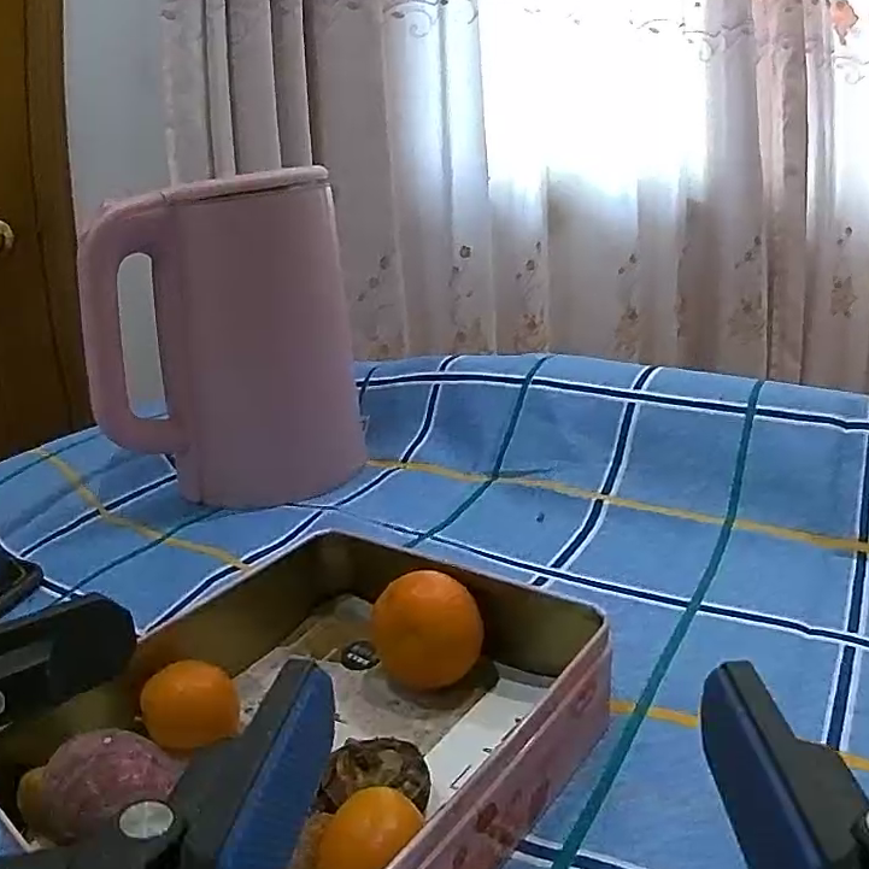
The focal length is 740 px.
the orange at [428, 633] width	44 mm
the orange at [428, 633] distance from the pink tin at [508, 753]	81 mm
